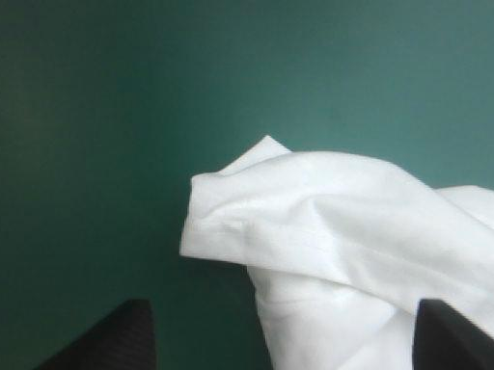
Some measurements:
Query: distance left right from fingers to the cloth at (x=343, y=240) (centimeters)?
Result: Roughly 3.0 centimetres right for the cloth at (x=343, y=240).
Query: Distance of the cloth at (x=343, y=240) from the lens (centimeters)?
Result: Approximately 24.0 centimetres.
